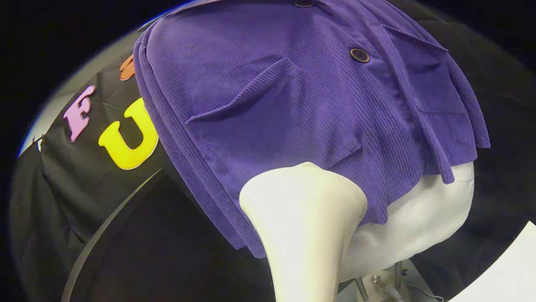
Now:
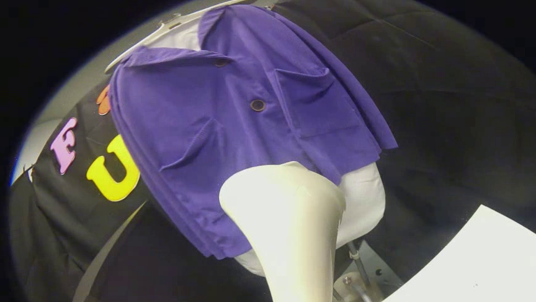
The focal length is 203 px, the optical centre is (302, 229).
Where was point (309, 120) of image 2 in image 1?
[421, 92]
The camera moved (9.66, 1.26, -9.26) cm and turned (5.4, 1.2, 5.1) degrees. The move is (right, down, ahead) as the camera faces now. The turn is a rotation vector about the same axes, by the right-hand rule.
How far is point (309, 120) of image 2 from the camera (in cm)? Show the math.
In image 1: (421, 92)
Lens distortion: too large to triangulate
Estimated depth ≈ 24.5 cm
